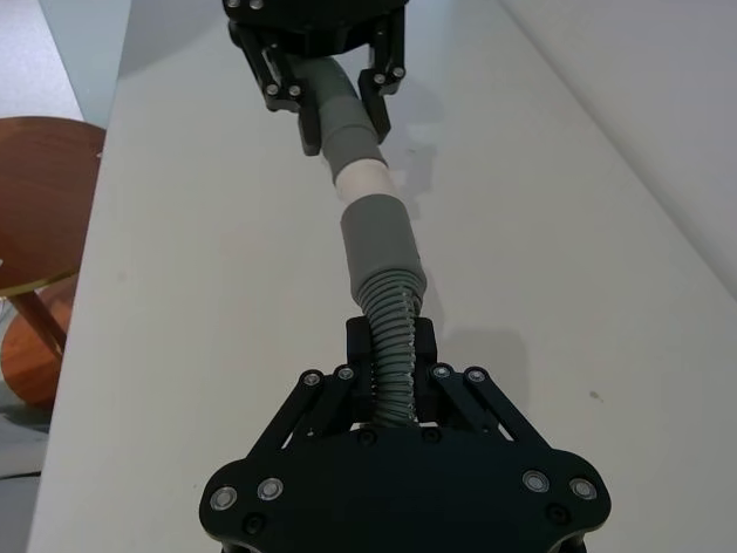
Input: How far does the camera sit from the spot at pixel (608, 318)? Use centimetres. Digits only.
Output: 35.1
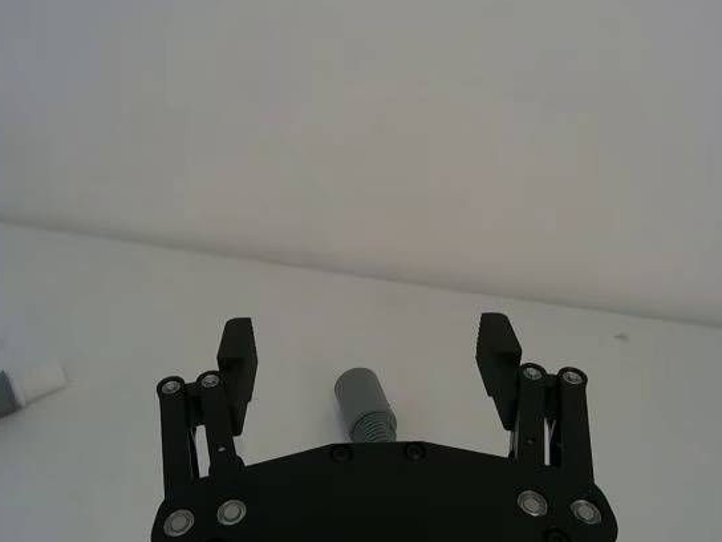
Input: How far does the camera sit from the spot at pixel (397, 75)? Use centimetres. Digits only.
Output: 38.3
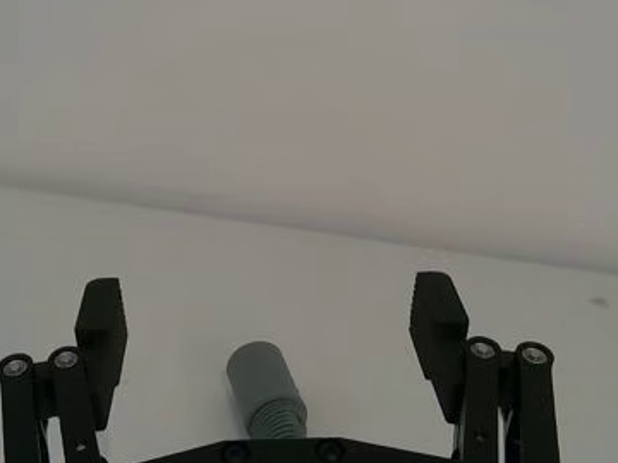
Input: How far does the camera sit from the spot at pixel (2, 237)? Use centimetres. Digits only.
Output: 42.7
